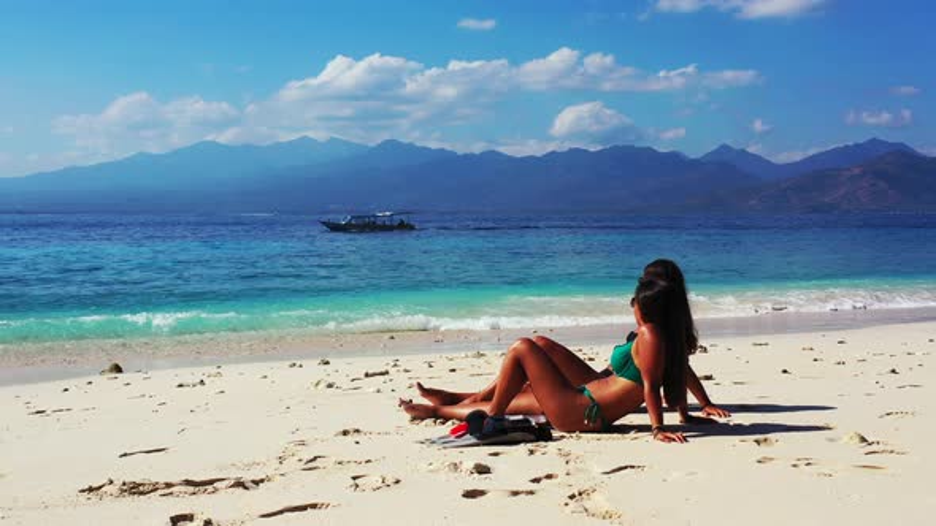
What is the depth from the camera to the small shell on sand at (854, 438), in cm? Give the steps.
Opposite edges: (842, 438), (870, 442)
True span across the line of sight ≈ 19.3 cm
Span in the image = √((870 − 842)² + (442 − 438)²) = 28 px
Focal length ≈ 800 px
Distance from the camera = focal length × true span / span in the image = 800 × 19.3 / 28 = 551.4 cm
